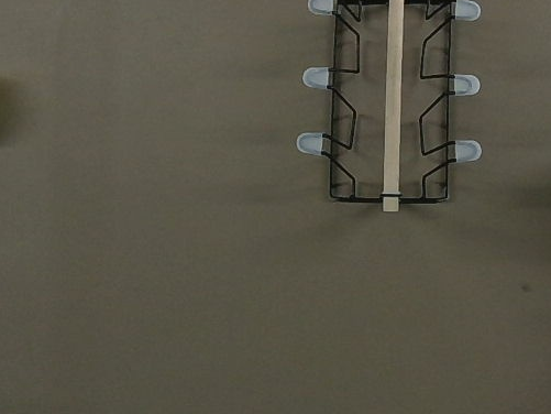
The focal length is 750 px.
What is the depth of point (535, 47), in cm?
87.1
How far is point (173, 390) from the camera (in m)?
0.820
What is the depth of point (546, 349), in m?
0.826
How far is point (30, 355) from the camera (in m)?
0.816
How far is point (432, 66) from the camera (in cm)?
85.9
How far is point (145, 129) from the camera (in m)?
0.852
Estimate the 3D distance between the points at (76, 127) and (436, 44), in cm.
41.8
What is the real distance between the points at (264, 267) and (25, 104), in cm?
32.6
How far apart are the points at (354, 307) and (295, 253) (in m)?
0.089
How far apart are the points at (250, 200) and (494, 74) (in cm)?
31.2
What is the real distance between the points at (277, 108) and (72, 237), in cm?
26.9
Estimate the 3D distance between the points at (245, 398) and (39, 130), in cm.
37.6
